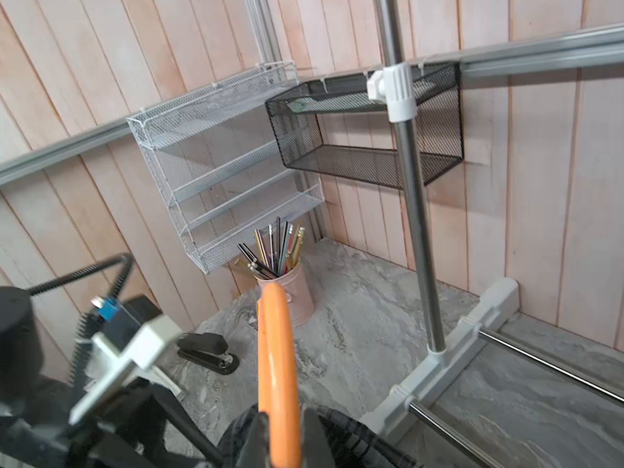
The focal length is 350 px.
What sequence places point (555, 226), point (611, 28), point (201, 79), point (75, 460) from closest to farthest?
point (75, 460) → point (611, 28) → point (555, 226) → point (201, 79)

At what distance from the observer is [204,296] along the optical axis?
33.70 inches

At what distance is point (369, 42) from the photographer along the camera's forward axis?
63.7cm

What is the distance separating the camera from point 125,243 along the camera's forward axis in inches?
28.85

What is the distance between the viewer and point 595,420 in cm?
44.1

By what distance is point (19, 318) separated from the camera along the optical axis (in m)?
0.229

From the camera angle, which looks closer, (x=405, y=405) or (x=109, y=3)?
(x=405, y=405)

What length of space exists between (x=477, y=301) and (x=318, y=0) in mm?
600

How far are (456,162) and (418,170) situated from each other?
0.561 ft

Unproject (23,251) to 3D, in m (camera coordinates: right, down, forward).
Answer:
(-0.543, 0.030, 0.625)

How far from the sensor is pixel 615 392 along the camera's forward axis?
449mm

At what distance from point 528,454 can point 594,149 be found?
13.63 inches

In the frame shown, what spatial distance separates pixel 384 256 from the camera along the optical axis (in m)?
0.858

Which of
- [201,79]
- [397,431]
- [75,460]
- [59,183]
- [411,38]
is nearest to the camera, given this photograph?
[75,460]

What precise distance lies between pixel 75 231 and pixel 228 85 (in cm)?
40.9

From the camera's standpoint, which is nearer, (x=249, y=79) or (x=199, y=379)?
(x=199, y=379)

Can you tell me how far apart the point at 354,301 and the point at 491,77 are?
1.420 ft

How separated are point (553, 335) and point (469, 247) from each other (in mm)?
180

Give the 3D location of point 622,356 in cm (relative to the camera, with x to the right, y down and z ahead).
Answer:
(40.6, 15.1, 49.9)

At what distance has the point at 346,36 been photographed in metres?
0.669

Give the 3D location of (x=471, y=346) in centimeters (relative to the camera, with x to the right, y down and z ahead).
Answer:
(23.2, 15.4, 54.1)

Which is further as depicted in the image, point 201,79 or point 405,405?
point 201,79

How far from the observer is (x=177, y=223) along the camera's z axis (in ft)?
2.468
